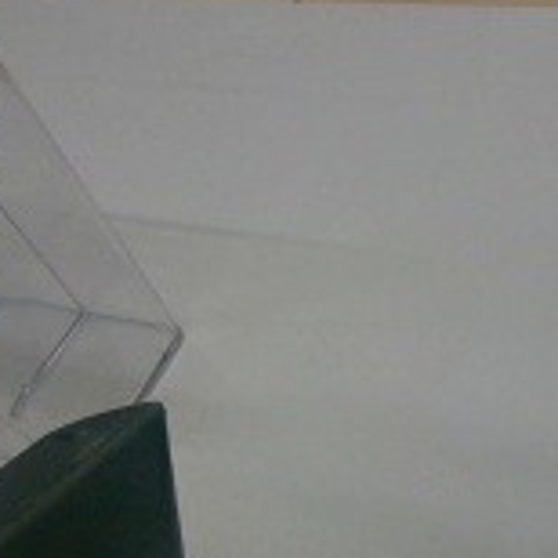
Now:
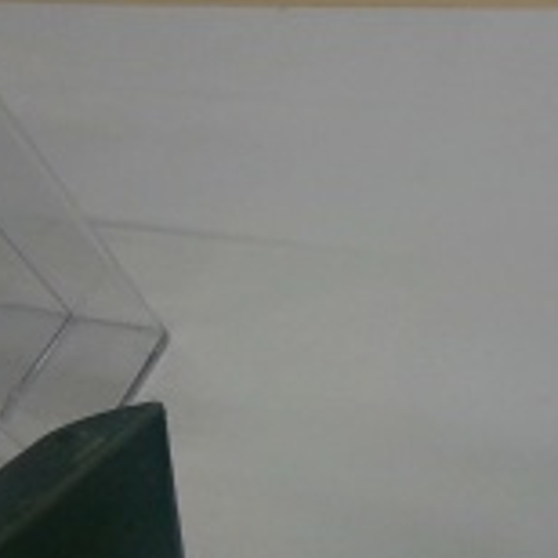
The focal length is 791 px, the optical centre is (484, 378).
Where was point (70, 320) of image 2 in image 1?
[83, 316]
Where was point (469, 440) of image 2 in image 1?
[488, 446]
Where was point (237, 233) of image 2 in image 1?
[251, 231]
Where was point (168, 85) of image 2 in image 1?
[181, 78]
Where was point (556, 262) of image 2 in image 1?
out of view
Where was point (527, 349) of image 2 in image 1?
[547, 354]
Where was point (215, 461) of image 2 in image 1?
[229, 463]
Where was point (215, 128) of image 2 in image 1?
[229, 123]
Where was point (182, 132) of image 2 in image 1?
[196, 126]
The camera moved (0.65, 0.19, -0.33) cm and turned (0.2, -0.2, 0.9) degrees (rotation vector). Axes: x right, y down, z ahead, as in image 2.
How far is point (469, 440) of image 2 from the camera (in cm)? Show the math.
Match in image 1: (488, 446)
Lens distortion: small
With the camera's turn undone = (488, 446) rotated by (-0.2, 0.2, -0.9) degrees = (492, 449)
Disparity in x = 492 - 469 = 23 px
Pixels from centre = 492 - 484 = 8 px
Depth = (focal length * move right - pixels from centre * move ahead) / disparity = (791 * 0.65 - 8 * (-0.33)) / 23 = (514.15 - (-2.64)) / 23 = 516.79 / 23 = 22.5 cm
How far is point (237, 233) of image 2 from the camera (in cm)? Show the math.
Match in image 1: (251, 231)
Lens distortion: small
With the camera's turn undone = (251, 231) rotated by (-0.2, 0.2, -0.9) degrees = (252, 238)
Disparity in x = 252 - 237 = 15 px
Pixels from centre = 252 - 484 = -232 px
Depth = (focal length * move right - pixels from centre * move ahead) / disparity = (791 * 0.65 - (-232) * (-0.33)) / 15 = (514.15 - 76.56) / 15 = 437.59 / 15 = 29.2 cm
